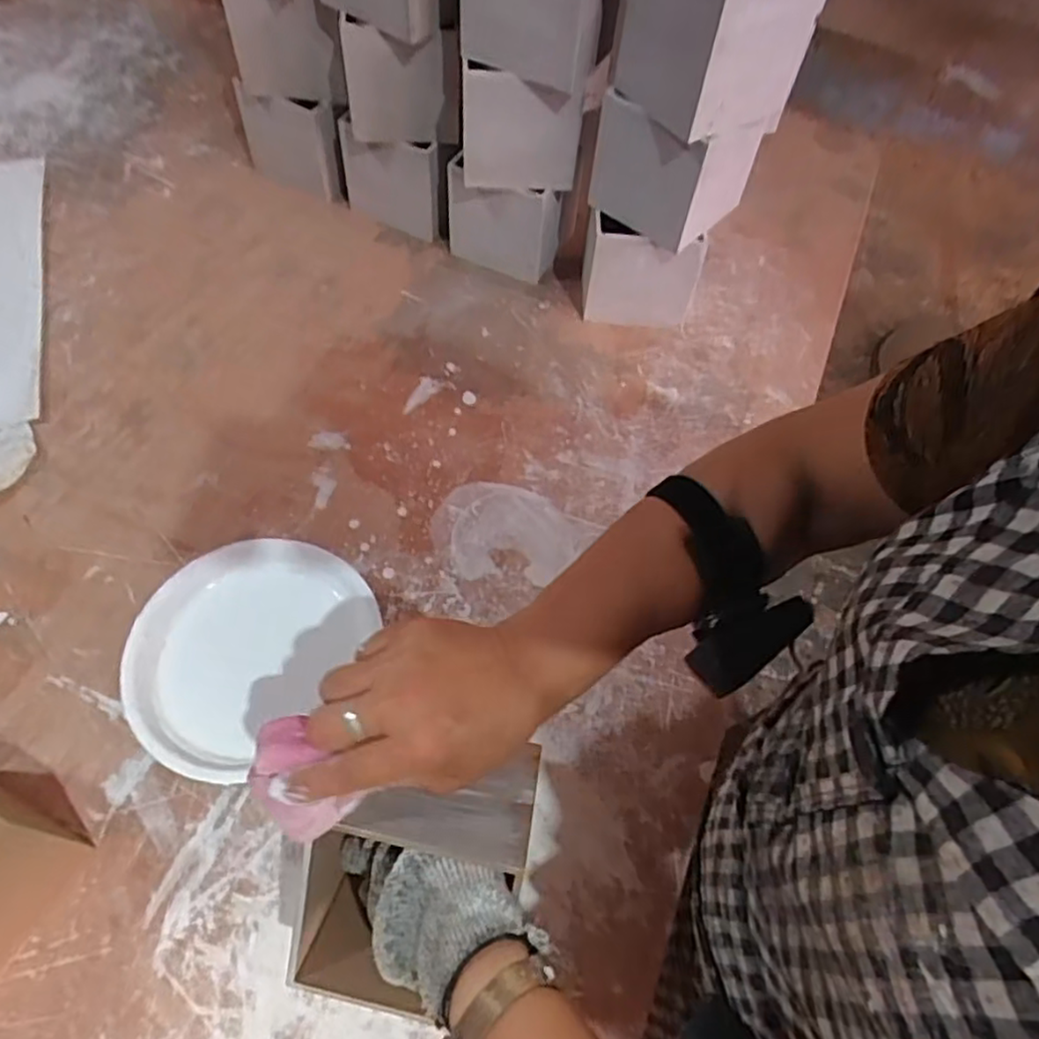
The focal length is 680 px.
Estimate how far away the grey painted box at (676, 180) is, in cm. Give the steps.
Opposite edges: (594, 152), (744, 191)
Physical span ~ 14.6 cm
Apparent span = sqrt((744 - 594)**2 + (191 - 152)**2) = 155 px
Distance = focal length * physical span / apparent span = 680 * 14.6 / 155 = 64.1 cm
